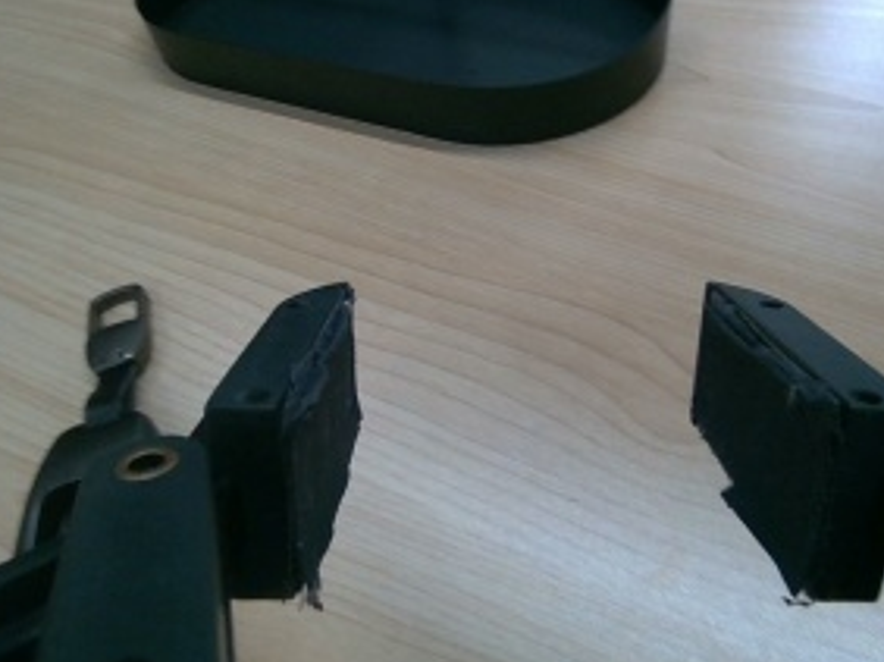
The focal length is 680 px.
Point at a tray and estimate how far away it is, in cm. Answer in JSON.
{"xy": [459, 29], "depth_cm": 36.0}
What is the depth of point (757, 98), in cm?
29.9
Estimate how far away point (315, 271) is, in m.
0.261
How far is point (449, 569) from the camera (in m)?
0.184
